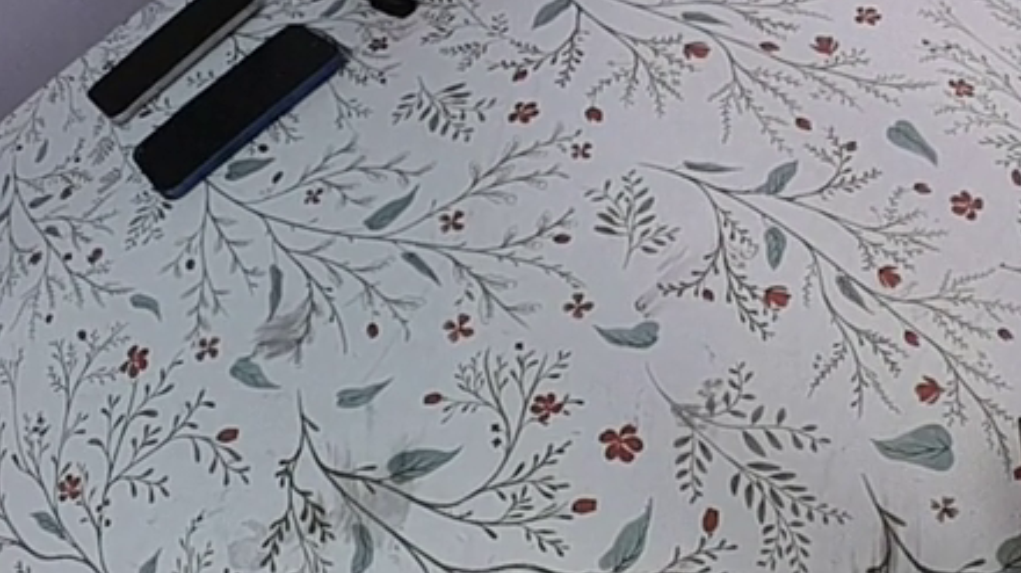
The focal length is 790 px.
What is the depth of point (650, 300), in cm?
33.2
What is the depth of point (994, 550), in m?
0.222
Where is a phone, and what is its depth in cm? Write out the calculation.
Position in the image: (244, 100)
Edges: (150, 178), (323, 38)
Size in pixels = sqrt((323 - 150)^2 + (178 - 38)^2) = 223 px
Real size ≈ 14.5 cm
Depth = focal length * real size / size in pixels = 790 * 14.5 / 223 = 51.4 cm
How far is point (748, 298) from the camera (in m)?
0.316
